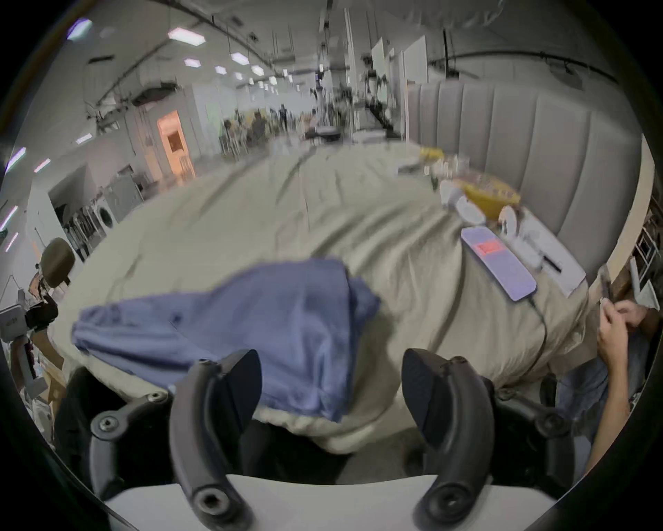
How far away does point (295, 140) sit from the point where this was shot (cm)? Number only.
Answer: 454.9
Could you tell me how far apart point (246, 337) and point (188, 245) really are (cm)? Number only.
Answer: 32.9
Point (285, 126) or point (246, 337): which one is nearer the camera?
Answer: point (246, 337)
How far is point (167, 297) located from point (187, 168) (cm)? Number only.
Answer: 714.5
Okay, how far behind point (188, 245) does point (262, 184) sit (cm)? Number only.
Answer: 20.8
